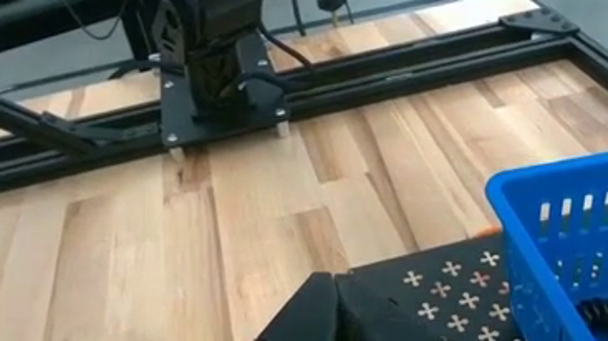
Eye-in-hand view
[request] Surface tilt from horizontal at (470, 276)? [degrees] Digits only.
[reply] 1
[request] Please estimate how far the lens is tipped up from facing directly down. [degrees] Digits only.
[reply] 50
